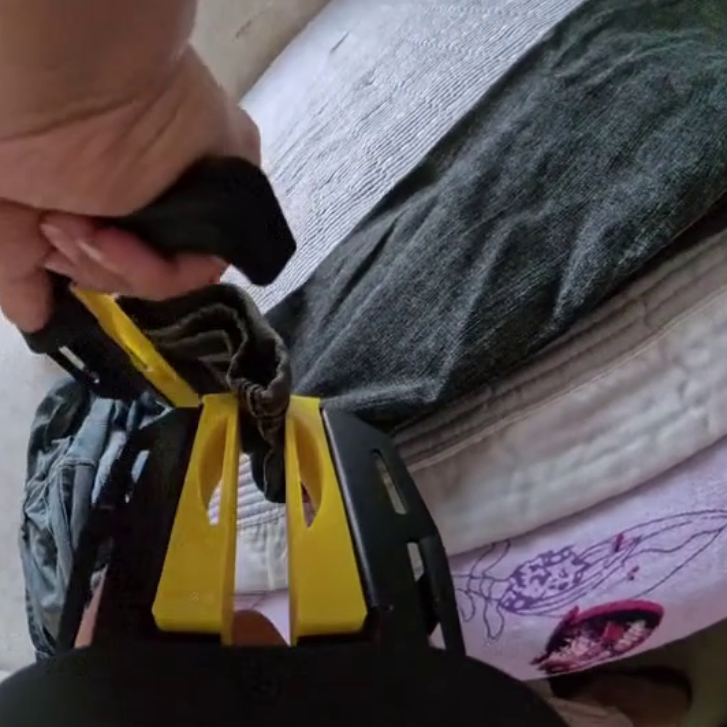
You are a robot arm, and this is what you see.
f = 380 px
<question>Okay, the surface at (x=448, y=388) versus the surface at (x=376, y=294): which one's closer to the camera?</question>
<answer>The surface at (x=448, y=388) is nearer.</answer>
<question>Depth check: which is nearer the camera, the surface at (x=325, y=209) or the surface at (x=410, y=412)?</question>
<answer>The surface at (x=410, y=412), by the look of it.</answer>
<question>Camera-to-surface at (x=610, y=312) range, in centimetres? A rough figure will do.</question>
<answer>I'd estimate 17 centimeters.</answer>
<question>How far back from the lens is the surface at (x=560, y=413), in centimetres? A rough figure will do.</question>
<answer>It's 17 centimeters away.</answer>
